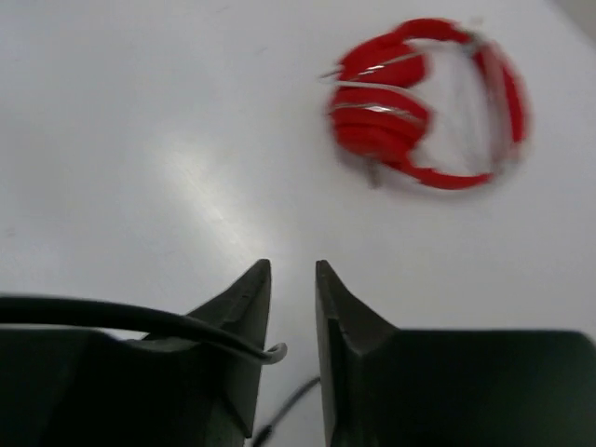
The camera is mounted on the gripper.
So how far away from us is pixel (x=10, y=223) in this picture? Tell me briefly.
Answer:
The estimated depth of pixel (x=10, y=223) from the camera is 324 mm.
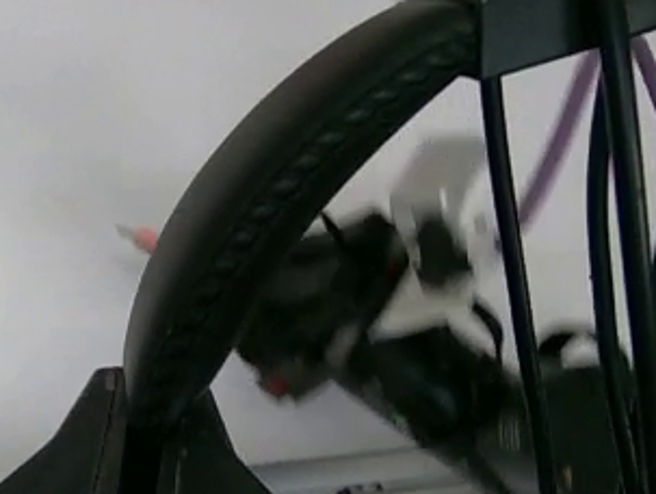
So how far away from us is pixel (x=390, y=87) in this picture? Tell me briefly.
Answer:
The estimated depth of pixel (x=390, y=87) from the camera is 104 mm.
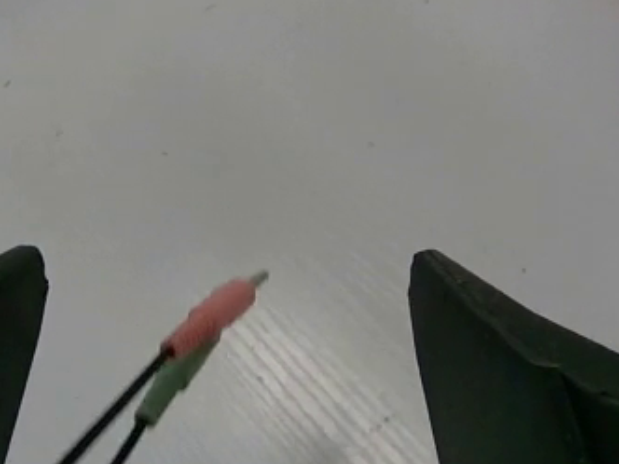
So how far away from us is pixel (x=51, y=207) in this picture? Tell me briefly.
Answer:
The estimated depth of pixel (x=51, y=207) from the camera is 315 mm.
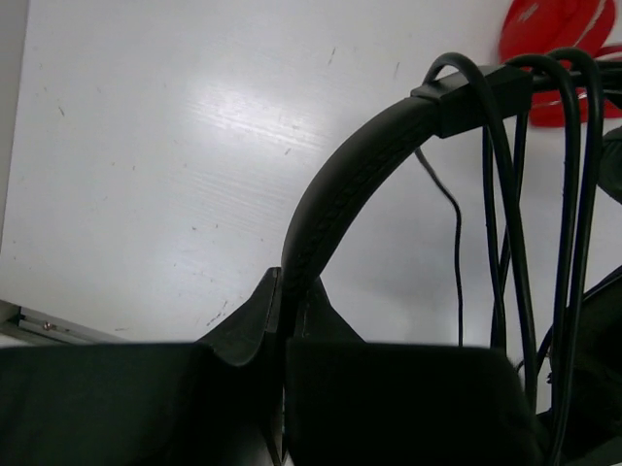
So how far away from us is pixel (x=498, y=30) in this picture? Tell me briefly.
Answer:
The estimated depth of pixel (x=498, y=30) from the camera is 359 mm.
